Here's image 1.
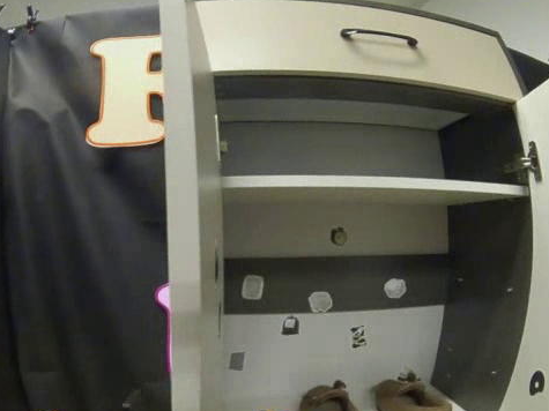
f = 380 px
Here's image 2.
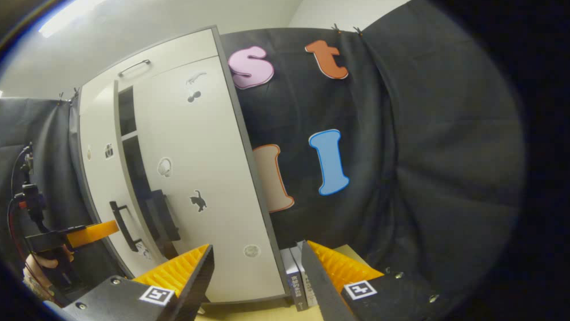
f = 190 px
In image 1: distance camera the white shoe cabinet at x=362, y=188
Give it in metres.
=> 0.477
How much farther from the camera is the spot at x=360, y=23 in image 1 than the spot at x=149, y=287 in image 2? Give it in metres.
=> 0.419
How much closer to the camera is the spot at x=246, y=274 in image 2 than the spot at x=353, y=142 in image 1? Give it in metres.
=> 0.349
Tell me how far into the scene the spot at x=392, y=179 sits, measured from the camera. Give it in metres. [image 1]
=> 0.465
